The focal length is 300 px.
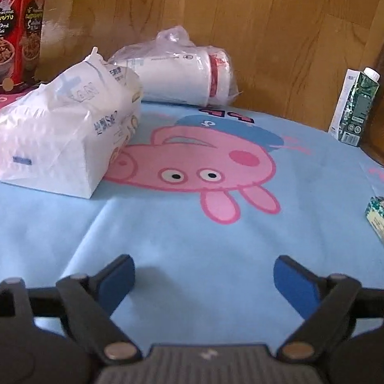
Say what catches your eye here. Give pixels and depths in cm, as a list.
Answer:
- large white tissue pack (60, 139): 17.1 cm
- red snack box (7, 30): 31.3 cm

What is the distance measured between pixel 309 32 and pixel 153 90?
0.272m

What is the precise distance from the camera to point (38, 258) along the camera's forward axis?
5.84 inches

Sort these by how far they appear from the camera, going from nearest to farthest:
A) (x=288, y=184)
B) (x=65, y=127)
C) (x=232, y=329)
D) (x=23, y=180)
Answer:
(x=232, y=329) → (x=65, y=127) → (x=23, y=180) → (x=288, y=184)

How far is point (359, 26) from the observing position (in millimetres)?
379

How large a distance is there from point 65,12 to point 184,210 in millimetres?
470

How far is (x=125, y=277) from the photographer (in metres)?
0.127

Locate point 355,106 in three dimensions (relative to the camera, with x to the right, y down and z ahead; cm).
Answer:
(24.9, -13.1, 39.5)

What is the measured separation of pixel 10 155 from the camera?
17.9 cm

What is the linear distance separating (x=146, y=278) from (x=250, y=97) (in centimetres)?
40.3

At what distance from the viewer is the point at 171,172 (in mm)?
245

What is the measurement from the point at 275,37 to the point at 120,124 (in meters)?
0.341

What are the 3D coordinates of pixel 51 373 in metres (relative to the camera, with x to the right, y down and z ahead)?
(-0.030, 0.038, 0.049)

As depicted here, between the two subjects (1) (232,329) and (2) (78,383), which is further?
(1) (232,329)

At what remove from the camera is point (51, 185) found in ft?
0.622

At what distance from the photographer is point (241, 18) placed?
0.414m

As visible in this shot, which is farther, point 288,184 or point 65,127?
point 288,184

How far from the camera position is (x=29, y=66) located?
1.242 ft
